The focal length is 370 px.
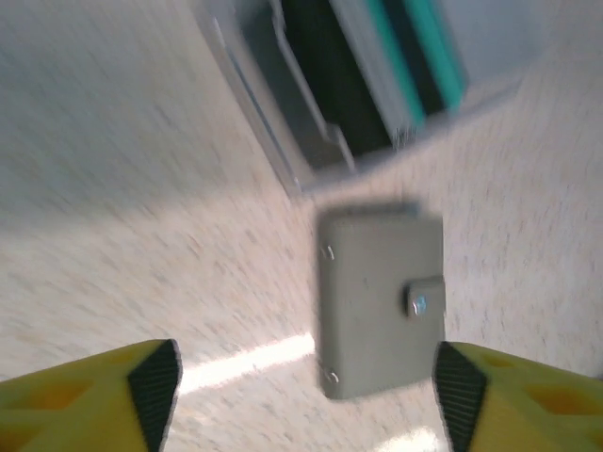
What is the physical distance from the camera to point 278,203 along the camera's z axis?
20.6 centimetres

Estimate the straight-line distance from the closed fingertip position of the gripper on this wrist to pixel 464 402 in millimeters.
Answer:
37

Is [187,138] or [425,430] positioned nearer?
[187,138]

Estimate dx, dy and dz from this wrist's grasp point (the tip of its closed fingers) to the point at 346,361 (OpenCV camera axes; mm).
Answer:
(25, 46, 122)

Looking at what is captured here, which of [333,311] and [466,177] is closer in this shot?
[333,311]

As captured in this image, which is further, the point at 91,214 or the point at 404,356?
the point at 404,356

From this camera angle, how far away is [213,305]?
0.194m

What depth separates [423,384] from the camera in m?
0.255

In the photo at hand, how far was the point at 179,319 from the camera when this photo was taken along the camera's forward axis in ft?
0.614

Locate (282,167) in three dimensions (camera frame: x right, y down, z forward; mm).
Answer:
(-11, -33, 206)

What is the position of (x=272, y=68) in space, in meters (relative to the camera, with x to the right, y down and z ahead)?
(-0.016, -0.086, 0.200)

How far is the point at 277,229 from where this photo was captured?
0.207m

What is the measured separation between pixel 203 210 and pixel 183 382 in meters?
0.090

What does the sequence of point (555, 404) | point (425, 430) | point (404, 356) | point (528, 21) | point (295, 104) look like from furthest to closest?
point (528, 21) → point (425, 430) → point (404, 356) → point (295, 104) → point (555, 404)

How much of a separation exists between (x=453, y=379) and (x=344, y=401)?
0.543 feet

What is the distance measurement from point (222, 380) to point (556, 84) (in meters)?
0.338

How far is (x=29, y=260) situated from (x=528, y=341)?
346 millimetres

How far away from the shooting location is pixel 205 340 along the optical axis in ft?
0.633

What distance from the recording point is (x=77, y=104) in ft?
0.541

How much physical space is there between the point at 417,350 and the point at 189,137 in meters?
0.187

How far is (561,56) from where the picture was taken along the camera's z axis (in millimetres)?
299

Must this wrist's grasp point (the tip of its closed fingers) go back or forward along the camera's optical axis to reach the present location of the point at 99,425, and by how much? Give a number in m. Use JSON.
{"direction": "back", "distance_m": 0.032}

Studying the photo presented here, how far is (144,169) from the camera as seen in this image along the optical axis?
17.8 centimetres

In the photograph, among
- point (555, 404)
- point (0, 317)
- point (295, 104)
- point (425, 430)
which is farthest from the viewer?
point (425, 430)

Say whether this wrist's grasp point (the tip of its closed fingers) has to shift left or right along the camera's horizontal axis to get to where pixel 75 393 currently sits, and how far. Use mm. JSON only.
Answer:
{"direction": "left", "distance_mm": 44}

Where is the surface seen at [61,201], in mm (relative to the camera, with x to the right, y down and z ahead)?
(-108, -11, 164)

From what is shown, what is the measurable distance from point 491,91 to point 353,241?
164 millimetres
